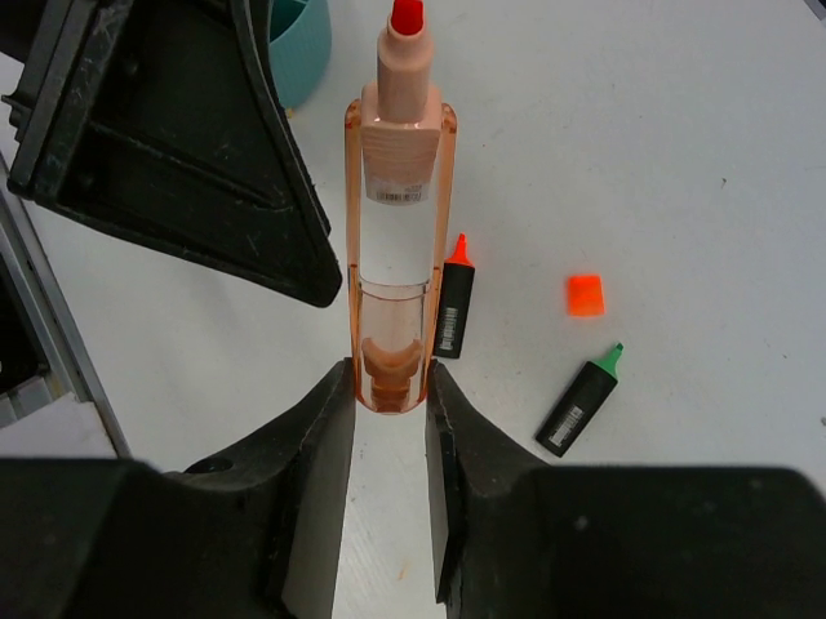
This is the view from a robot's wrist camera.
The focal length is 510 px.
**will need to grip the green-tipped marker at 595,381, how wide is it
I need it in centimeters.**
2.4 cm.

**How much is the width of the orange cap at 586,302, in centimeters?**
2.6 cm.

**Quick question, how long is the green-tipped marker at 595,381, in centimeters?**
10.0 cm.

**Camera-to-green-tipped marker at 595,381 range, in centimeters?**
38.0 cm.

